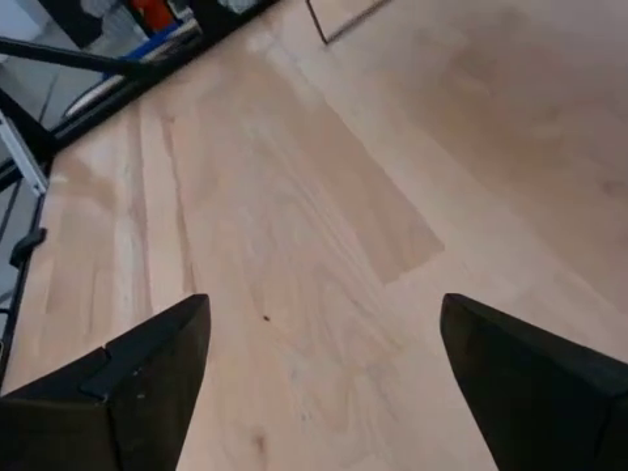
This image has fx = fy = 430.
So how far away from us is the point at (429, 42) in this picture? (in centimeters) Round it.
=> Roughly 43 cm
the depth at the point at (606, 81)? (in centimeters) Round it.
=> Roughly 32 cm
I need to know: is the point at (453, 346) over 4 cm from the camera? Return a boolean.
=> True
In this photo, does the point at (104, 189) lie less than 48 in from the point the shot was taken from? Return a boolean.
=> True
